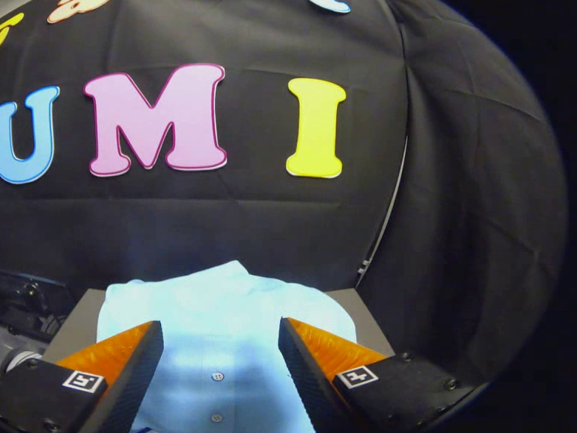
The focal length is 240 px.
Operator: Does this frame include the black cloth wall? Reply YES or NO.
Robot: YES.
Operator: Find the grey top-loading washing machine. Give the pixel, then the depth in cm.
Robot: No grey top-loading washing machine visible.
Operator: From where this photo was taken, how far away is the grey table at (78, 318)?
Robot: Approx. 18.6 cm.
